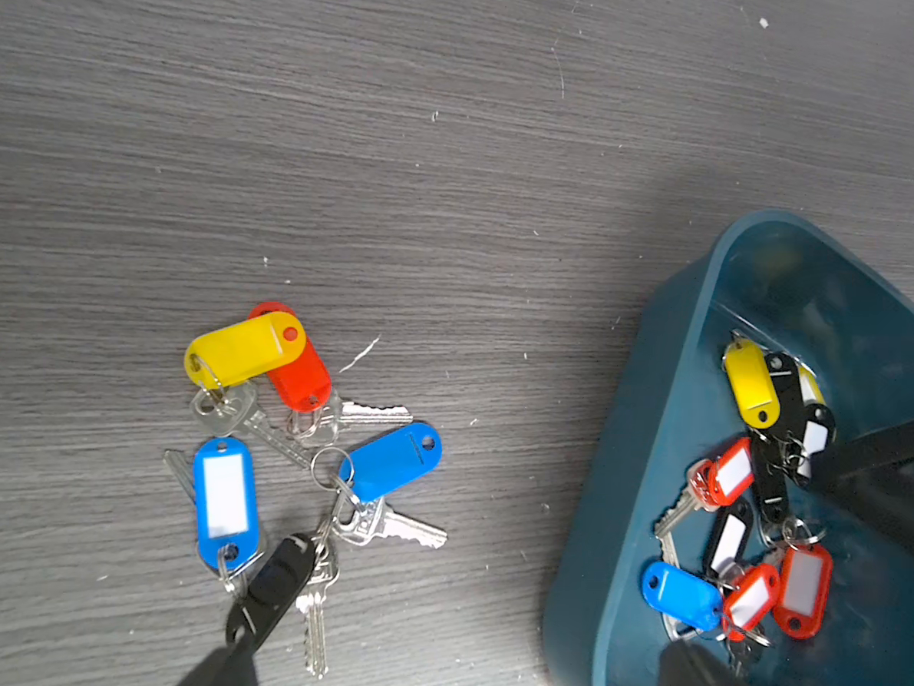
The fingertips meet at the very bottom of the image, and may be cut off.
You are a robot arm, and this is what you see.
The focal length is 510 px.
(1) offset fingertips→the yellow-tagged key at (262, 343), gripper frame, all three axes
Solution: 76mm left, 7mm up, 137mm forward
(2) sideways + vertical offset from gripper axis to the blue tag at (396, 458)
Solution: 22mm left, 43mm down
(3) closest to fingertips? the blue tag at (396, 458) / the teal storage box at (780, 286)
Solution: The blue tag
